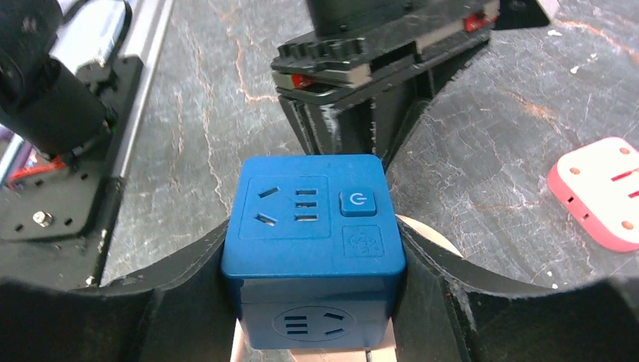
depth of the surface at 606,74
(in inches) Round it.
Roughly 10 in from the viewpoint.
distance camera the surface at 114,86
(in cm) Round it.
32 cm.
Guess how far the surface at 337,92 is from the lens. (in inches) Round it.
Somewhere near 5 in.
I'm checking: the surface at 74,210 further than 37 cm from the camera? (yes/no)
no
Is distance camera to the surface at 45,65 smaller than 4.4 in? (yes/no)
no
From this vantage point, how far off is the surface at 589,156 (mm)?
Its depth is about 207 mm.
